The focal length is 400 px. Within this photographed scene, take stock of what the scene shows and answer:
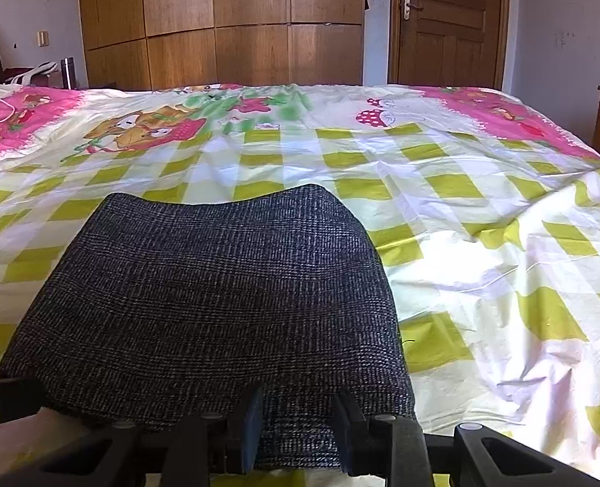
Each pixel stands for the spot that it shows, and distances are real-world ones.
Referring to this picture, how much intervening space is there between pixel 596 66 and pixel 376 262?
2.398 metres

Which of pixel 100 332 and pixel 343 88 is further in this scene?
pixel 343 88

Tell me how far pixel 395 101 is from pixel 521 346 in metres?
0.756

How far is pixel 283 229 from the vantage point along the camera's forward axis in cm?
29.5

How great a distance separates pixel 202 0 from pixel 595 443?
246.7 centimetres

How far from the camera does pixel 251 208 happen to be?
31.5 centimetres

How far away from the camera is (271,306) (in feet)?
0.787

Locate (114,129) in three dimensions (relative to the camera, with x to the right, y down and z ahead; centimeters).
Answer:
(-39.2, -25.9, 77.3)

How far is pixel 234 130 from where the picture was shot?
657mm

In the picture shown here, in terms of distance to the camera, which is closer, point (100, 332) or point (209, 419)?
point (209, 419)

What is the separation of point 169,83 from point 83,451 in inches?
97.60

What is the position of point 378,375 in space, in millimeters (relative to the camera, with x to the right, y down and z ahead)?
(37, 61, 178)

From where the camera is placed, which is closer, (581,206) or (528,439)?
(528,439)

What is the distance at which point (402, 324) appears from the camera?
25.8 cm

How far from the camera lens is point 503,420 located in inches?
7.08

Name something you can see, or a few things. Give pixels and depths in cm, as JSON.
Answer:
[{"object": "bed", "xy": [533, 254], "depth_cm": 31.7}, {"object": "door", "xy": [447, 9], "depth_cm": 242.8}]

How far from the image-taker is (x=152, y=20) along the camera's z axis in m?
1.993

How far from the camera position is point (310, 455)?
16.4cm
